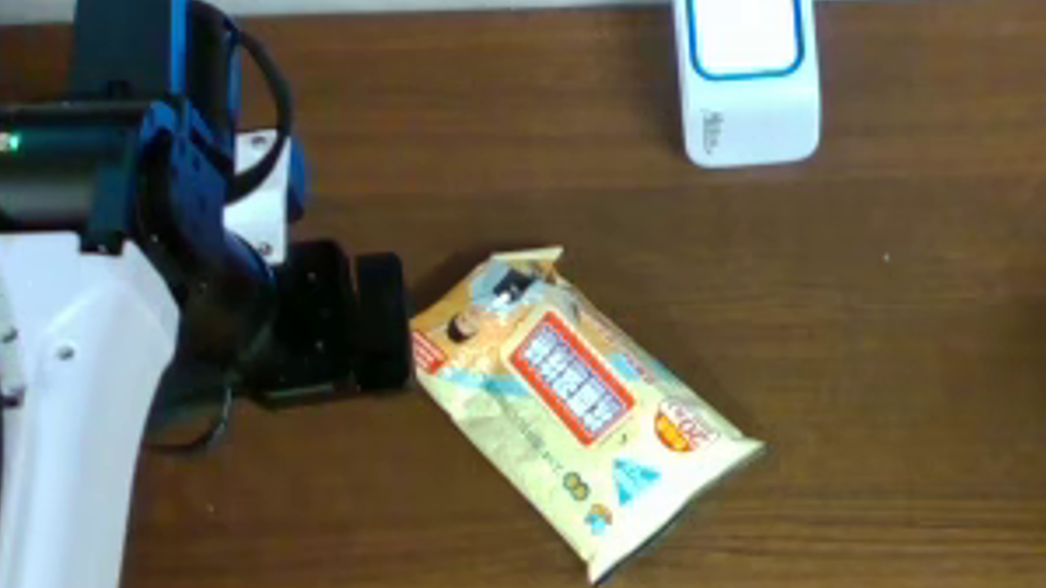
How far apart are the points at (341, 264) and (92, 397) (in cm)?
22.3
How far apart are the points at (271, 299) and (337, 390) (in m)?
0.05
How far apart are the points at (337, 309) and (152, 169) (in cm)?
17.2
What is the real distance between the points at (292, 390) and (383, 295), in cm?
6.1
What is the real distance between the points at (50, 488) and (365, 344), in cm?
25.5
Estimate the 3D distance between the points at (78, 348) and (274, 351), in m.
0.19
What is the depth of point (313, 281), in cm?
69.9
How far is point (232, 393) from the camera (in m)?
0.69
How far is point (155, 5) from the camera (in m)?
0.59
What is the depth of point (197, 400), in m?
0.69
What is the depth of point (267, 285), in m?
0.66
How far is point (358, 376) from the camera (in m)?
0.70
